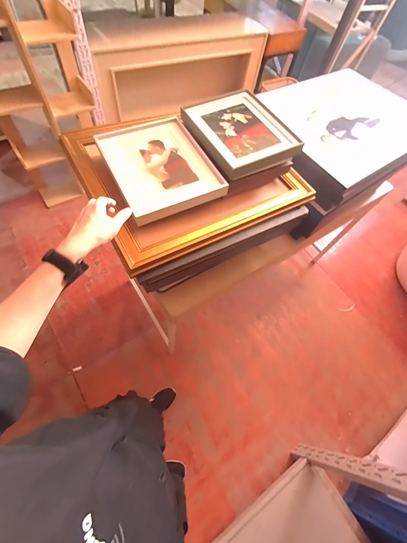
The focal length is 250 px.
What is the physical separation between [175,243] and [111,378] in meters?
1.167

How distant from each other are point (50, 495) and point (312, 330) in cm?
166.6

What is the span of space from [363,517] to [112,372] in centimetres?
136.2

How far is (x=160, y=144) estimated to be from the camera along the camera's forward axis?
689mm

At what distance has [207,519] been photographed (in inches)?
44.11

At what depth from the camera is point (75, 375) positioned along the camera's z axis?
1.388 metres

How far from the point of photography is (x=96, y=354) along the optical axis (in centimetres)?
146.8

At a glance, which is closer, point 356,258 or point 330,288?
point 330,288

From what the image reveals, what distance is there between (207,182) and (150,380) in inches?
47.75

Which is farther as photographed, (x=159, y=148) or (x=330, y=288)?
(x=330, y=288)

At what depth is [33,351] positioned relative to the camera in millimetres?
1532

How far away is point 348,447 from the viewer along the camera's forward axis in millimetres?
1300

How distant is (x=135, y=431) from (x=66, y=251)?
0.380 metres

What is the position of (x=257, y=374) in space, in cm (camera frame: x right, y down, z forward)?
(32.1, 61.3, 147.8)

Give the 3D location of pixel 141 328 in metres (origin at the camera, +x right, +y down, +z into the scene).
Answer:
(-0.393, 0.361, 1.577)

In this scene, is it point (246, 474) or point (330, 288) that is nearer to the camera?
point (246, 474)

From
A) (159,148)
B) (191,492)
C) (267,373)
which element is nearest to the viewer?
(159,148)

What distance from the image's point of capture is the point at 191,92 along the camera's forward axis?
2.234 m

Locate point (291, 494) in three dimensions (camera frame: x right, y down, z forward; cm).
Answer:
(37.2, 94.4, 104.7)

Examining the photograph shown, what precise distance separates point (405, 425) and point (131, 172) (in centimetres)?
165.5

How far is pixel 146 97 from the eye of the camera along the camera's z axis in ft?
6.739

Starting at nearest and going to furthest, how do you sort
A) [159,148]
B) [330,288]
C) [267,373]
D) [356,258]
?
[159,148]
[267,373]
[330,288]
[356,258]

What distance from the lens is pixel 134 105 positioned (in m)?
2.028
